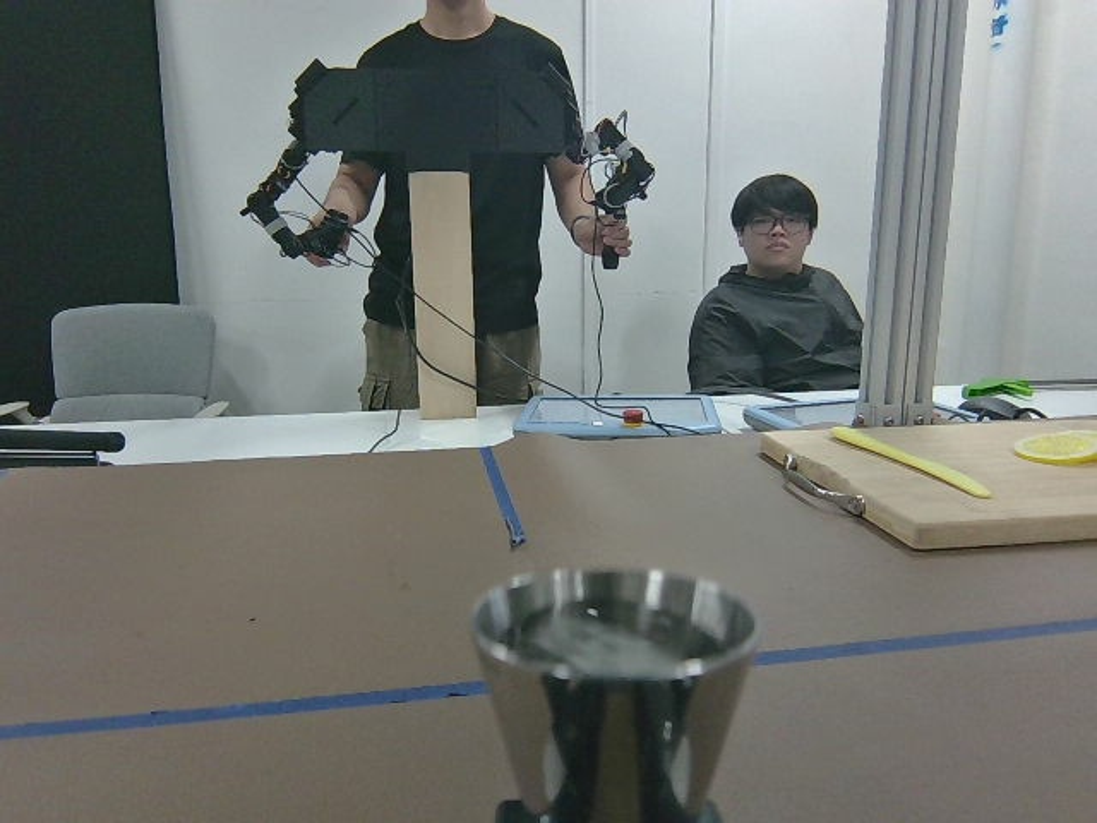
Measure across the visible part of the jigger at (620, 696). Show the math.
Real size ≈ 5.7 cm
Endpoints: (491, 696), (737, 696)
Apparent size = 737 - 491 = 246 px
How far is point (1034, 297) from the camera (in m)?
2.49
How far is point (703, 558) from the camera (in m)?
0.47
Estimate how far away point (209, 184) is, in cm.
241.1
